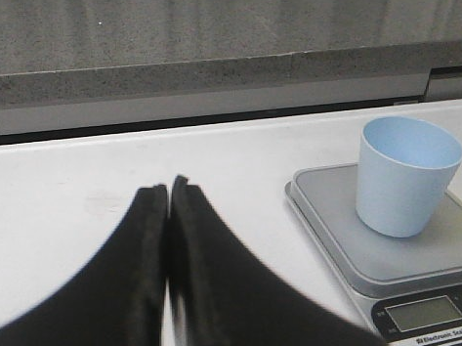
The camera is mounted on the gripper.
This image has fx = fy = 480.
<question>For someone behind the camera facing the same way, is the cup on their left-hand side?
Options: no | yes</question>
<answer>no</answer>
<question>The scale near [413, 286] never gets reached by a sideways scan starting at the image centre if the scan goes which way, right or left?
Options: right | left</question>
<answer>left</answer>
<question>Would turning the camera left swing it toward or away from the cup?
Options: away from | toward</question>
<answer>away from</answer>
